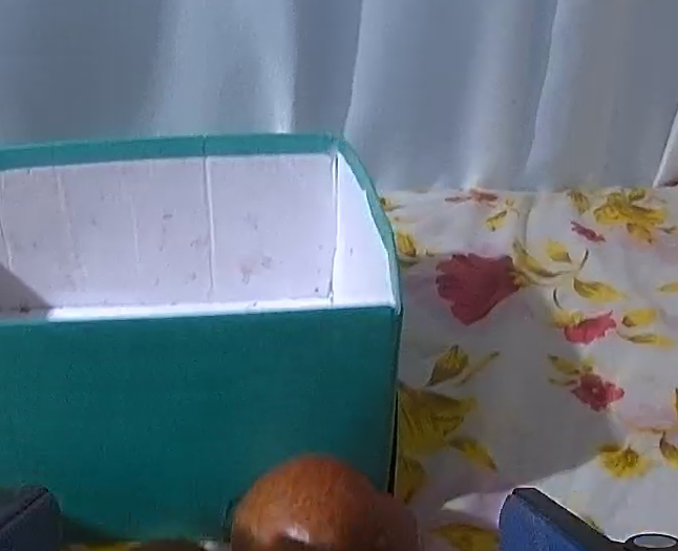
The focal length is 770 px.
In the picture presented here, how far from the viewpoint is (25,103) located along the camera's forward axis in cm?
51.2

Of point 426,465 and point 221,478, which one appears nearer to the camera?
point 221,478

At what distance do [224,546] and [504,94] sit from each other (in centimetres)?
43.5

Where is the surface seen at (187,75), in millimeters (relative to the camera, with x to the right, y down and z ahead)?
(-107, -145, 545)

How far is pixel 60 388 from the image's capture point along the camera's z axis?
0.261 meters

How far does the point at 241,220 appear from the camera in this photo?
46.2 cm

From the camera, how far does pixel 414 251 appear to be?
54.5 centimetres

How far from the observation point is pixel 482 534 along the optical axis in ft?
1.024

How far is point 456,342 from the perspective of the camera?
0.445 m

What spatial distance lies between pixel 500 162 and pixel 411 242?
0.138m

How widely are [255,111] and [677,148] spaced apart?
40.1 cm

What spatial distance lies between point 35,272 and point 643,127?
20.86 inches

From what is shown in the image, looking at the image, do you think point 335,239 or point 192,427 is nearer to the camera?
point 192,427

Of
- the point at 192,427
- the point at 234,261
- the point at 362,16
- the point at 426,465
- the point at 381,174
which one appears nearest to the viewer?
the point at 192,427

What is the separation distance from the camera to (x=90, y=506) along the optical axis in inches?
11.33

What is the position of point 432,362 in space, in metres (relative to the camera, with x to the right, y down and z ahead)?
(0.052, 0.047, 0.427)

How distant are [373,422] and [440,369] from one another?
142mm

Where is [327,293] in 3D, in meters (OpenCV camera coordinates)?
(-0.007, 0.011, 0.488)

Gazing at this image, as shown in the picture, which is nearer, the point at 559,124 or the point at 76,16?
the point at 76,16

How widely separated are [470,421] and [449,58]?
0.316 m

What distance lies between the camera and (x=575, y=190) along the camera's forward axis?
2.220ft

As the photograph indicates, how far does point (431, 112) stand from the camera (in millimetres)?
608

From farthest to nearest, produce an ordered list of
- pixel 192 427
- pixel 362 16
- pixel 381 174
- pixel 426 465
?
pixel 381 174 → pixel 362 16 → pixel 426 465 → pixel 192 427
